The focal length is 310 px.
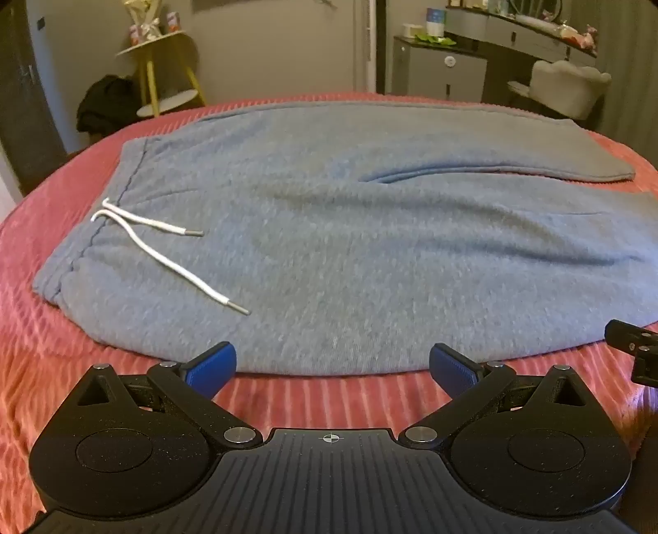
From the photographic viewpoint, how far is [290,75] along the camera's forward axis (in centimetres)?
165.5

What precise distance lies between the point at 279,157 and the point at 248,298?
0.203m

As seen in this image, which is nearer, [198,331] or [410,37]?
[198,331]

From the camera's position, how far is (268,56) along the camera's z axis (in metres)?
1.550

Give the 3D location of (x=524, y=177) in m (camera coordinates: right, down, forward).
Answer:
(0.236, -0.114, 0.303)

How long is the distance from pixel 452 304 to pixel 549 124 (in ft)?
1.806

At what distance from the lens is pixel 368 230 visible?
26.8 centimetres

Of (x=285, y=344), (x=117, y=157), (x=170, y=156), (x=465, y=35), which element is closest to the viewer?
(x=285, y=344)

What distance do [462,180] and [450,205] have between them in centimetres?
4.6

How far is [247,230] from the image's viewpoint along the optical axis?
11.06 inches

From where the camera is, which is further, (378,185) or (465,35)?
(465,35)

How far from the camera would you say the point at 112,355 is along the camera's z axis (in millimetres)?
204

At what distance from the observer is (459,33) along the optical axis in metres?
1.149

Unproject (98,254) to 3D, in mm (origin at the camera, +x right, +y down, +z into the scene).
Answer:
(-243, -19, 261)

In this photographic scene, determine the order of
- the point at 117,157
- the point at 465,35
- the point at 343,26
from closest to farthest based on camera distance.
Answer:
the point at 117,157 → the point at 465,35 → the point at 343,26

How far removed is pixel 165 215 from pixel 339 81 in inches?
71.56

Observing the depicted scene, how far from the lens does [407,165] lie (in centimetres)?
31.3

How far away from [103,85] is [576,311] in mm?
2293

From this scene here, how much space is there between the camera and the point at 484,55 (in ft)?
3.755

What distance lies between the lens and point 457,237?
0.839 ft

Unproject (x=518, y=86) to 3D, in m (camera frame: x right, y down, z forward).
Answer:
(1.029, -1.000, 1.199)

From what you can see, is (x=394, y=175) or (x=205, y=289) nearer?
(x=205, y=289)

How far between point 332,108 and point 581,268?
0.417 metres
